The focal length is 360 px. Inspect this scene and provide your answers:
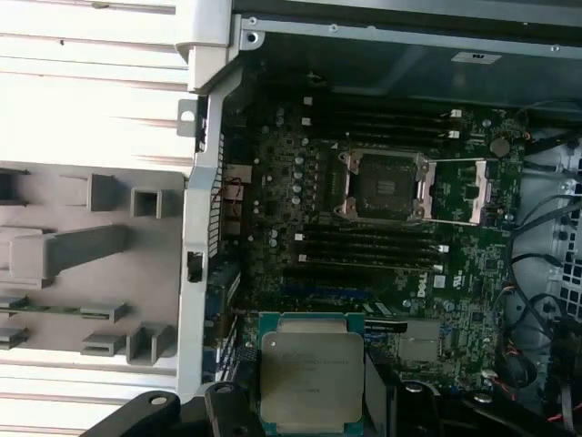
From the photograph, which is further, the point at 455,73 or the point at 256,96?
the point at 256,96

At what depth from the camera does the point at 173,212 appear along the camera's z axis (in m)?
0.390

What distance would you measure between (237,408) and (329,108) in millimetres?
327

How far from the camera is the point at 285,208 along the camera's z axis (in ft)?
1.243

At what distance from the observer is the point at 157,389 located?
0.413m

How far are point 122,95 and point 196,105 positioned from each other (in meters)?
0.200

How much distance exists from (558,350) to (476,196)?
0.164m

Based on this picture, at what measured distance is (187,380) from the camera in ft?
0.770

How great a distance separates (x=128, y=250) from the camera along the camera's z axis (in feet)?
1.290

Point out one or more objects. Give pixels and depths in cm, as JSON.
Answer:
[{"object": "small flat square silvery-topped cpu", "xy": [310, 379], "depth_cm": 14.5}]

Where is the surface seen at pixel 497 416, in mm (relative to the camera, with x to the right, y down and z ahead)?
(55, 51, 94)

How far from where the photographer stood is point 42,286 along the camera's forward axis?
38.4 centimetres

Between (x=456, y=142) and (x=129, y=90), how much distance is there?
353mm

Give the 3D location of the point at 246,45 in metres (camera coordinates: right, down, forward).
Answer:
(-0.027, -0.111, 0.223)

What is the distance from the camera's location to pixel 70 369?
410 millimetres

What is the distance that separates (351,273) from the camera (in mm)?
384

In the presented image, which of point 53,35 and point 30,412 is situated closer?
point 53,35

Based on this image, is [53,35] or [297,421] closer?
[297,421]
